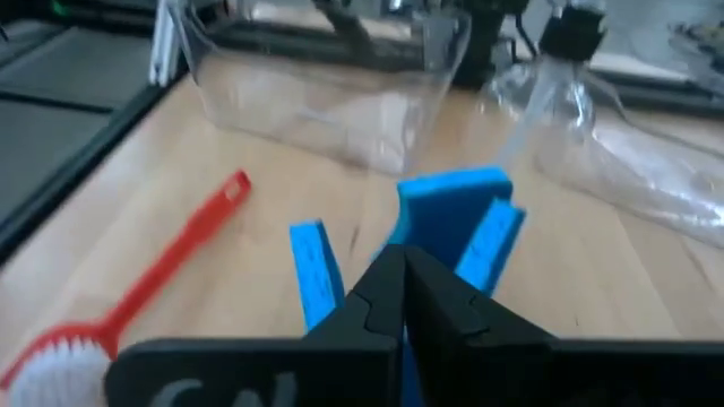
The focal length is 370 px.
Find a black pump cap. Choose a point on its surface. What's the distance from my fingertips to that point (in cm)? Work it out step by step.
Where the fingertips would meet: pixel (396, 263), depth ~ 10.9 cm
Black pump cap: pixel (571, 39), depth ~ 22.0 cm
Forward = object depth - fingertip depth = 22.0 - 10.9 = 11.1 cm
Right of the fingertips ~ 11.7 cm
Down from the fingertips ~ -11.7 cm
Total distance = sqrt(forward**2 + right**2 + down**2) = sqrt(11.1**2 + 11.7**2 + (-11.7)**2) = 19.9 cm
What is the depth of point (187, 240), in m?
0.26
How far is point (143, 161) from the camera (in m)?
0.33
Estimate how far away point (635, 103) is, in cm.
49.7
